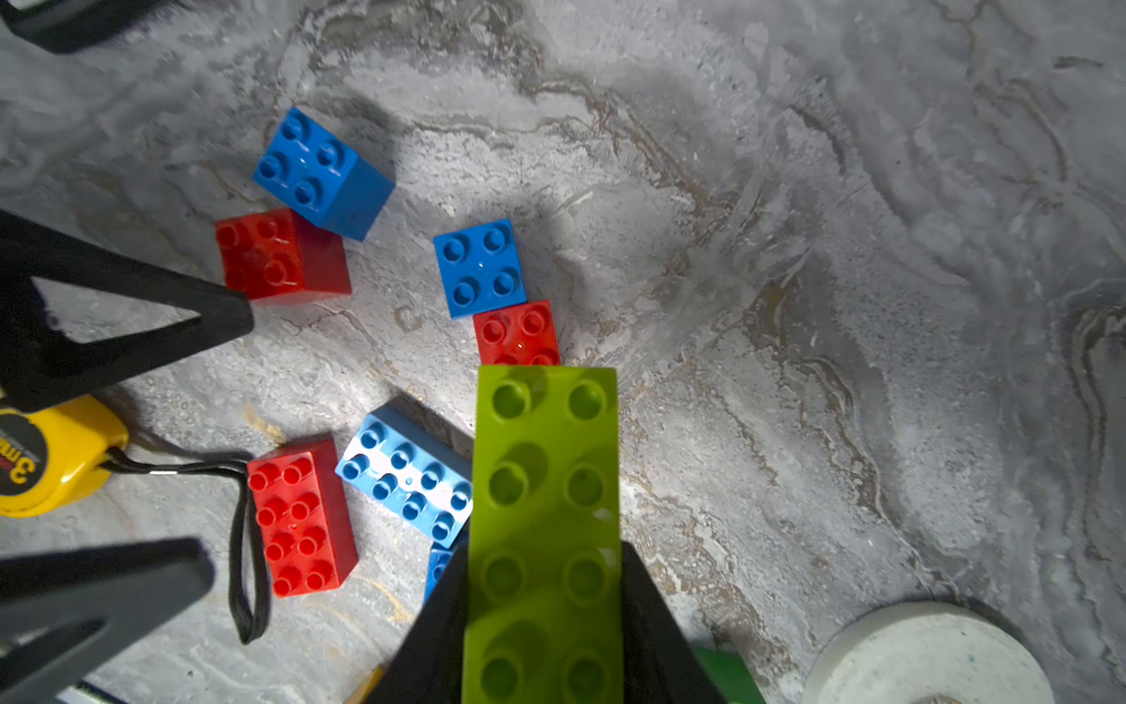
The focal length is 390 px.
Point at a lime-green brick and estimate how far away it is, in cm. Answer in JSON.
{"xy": [545, 536], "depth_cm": 7.9}
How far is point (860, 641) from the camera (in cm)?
19.7
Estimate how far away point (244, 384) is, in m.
0.201
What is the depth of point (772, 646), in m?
0.207
